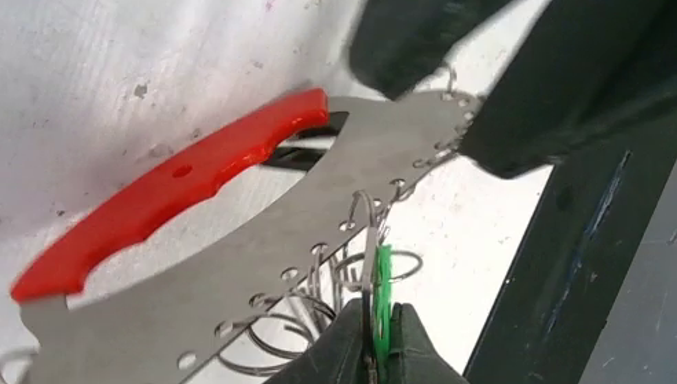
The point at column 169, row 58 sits 8 in from the camera.
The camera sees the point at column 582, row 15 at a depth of 5 in.
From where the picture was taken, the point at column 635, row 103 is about 4 in away.
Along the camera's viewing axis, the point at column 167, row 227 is 8 in out.
